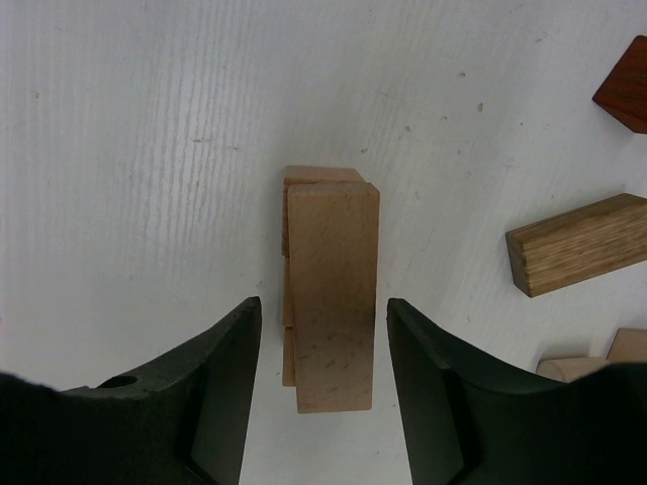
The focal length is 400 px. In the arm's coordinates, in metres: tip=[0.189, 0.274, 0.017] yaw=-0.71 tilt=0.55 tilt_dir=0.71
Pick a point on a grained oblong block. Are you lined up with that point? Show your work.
Grained oblong block: at (576, 245)
Where the gripper would land: (327, 296)
Error right in the image ≈ 0.111 m
Error up in the image ≈ 0.010 m
Image right, in the arm's axes = (cos(yaw), sin(yaw)) = (cos(-0.71), sin(-0.71)) = (0.758, -0.652)
Image up, in the arm's axes = (-sin(yaw), cos(yaw)) = (0.652, 0.758)
Move = error right × image right + error up × image up = 0.111 × (0.758, -0.652) + 0.010 × (0.652, 0.758) = (0.091, -0.065) m
Target = tip + move = (0.189, 0.274) + (0.091, -0.065) = (0.280, 0.209) m
Length of the move = √(0.091² + (-0.065)²) = 0.112 m
Lined up (within 0.02 m)? 0.112 ≥ 0.02, so no
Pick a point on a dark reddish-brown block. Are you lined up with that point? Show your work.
Dark reddish-brown block: at (624, 86)
Where the gripper would land: (327, 296)
Error right in the image ≈ 0.125 m
Error up in the image ≈ 0.076 m
Image right, in the arm's axes = (cos(yaw), sin(yaw)) = (cos(-0.71), sin(-0.71)) = (0.758, -0.652)
Image up, in the arm's axes = (-sin(yaw), cos(yaw)) = (0.652, 0.758)
Move = error right × image right + error up × image up = 0.125 × (0.758, -0.652) + 0.076 × (0.652, 0.758) = (0.144, -0.024) m
Target = tip + move = (0.189, 0.274) + (0.144, -0.024) = (0.333, 0.250) m
Length of the move = √(0.144² + (-0.024)²) = 0.146 m
Lined up (within 0.02 m)? 0.146 ≥ 0.02, so no
